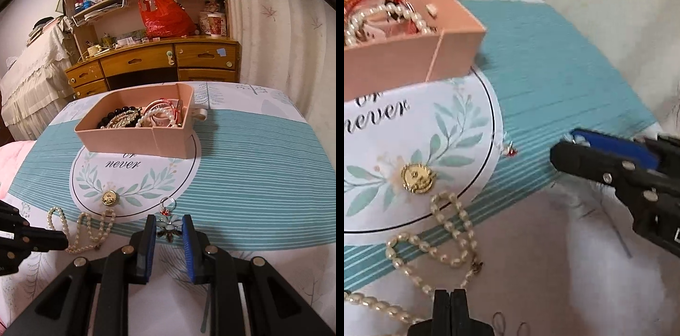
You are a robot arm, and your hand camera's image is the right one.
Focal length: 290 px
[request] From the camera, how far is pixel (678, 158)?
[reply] Its depth is about 0.165 m.
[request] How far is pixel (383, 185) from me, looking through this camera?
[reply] About 0.152 m.
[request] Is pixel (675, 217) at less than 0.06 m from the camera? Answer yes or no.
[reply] No.
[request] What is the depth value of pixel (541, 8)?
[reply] Roughly 0.381 m from the viewpoint.
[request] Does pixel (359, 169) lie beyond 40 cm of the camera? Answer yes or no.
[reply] No.
